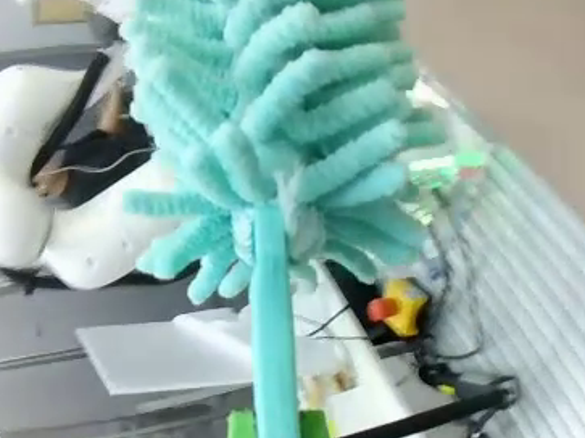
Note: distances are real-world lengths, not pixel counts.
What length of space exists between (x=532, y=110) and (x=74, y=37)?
5.791 meters

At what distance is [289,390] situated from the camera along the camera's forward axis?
11.9 centimetres

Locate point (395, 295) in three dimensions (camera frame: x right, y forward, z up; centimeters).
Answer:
(18.0, 98.8, -13.0)

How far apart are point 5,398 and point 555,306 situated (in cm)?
284.3

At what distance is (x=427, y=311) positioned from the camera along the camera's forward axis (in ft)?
3.187

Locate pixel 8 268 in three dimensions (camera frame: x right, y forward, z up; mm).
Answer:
(-373, 697, -58)

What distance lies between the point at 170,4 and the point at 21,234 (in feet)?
1.957

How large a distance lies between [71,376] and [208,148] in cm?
316.5

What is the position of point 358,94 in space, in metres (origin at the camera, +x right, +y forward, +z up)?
(0.016, 0.141, 0.031)

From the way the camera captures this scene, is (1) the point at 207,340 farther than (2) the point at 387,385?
Yes

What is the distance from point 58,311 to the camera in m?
3.232

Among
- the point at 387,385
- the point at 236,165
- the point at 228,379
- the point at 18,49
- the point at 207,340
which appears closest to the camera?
the point at 236,165

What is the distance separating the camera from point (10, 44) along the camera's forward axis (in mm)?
5248

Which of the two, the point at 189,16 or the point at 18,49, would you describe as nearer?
the point at 189,16

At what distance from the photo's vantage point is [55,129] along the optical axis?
73.2 cm

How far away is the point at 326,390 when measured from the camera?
1.073 metres

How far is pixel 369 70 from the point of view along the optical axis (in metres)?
0.143

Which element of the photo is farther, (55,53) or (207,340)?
(55,53)

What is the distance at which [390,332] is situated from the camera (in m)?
1.016

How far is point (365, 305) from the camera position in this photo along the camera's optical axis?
1.060m

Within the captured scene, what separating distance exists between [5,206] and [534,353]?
73.8 centimetres

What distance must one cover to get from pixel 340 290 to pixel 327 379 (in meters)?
0.170

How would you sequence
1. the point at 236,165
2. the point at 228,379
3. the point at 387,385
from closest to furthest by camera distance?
the point at 236,165 → the point at 228,379 → the point at 387,385
